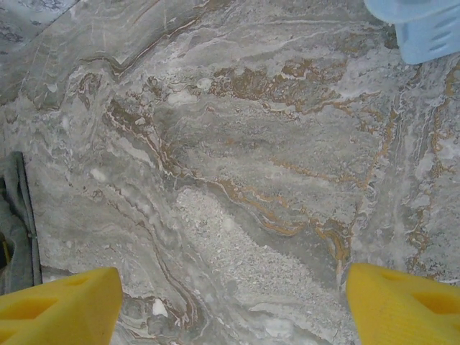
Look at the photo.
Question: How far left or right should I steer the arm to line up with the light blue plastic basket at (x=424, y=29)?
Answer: right: 9.0 cm

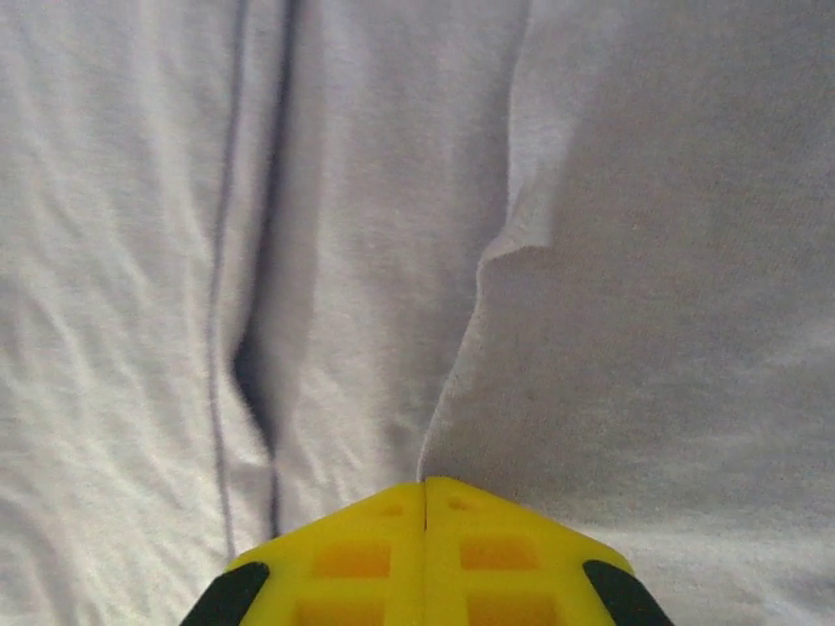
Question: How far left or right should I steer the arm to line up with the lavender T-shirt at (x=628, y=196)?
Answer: right: 3.4 cm

